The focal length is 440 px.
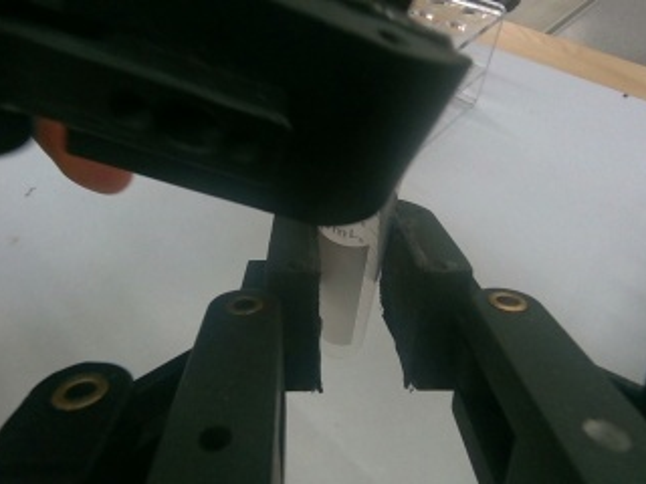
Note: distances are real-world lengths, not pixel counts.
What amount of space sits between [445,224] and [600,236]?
9.0 cm

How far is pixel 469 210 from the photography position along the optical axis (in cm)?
27.1

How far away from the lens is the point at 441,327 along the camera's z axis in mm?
79

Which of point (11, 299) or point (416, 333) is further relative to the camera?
point (11, 299)

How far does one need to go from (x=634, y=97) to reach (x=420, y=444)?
1.070ft

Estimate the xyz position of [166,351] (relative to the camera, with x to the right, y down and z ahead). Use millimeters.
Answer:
(-76, 53, 212)

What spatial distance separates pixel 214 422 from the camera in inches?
1.97

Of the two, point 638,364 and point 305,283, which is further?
point 638,364

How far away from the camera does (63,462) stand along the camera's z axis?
4.8cm

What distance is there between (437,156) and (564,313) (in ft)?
0.425

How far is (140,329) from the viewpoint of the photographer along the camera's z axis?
0.720 feet

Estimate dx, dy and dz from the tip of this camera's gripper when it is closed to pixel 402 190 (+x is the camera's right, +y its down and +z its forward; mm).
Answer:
(43, -39, 167)

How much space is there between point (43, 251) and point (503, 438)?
10.44 inches

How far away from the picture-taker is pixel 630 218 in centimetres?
26.7

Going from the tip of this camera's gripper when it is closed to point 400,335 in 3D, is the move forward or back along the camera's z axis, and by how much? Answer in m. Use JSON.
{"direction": "back", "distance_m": 0.025}

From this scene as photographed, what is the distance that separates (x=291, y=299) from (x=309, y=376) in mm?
15

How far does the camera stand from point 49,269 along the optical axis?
0.243 metres

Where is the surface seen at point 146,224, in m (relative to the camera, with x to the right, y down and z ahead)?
(-0.107, -0.010, 0.264)

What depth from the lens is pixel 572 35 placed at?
1843mm

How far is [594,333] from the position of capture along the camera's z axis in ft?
0.717

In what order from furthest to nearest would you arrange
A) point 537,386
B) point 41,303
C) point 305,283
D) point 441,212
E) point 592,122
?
point 592,122 > point 441,212 > point 41,303 > point 305,283 > point 537,386

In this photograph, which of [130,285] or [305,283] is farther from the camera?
[130,285]

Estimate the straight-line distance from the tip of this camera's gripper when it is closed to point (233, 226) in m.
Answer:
0.163

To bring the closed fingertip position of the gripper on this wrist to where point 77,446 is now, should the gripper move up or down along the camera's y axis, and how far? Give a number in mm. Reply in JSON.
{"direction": "down", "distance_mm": 17}

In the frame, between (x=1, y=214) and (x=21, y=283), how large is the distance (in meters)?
0.061

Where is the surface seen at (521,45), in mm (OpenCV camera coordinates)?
(199, -197, 438)

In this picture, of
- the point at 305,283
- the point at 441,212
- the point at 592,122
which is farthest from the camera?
the point at 592,122
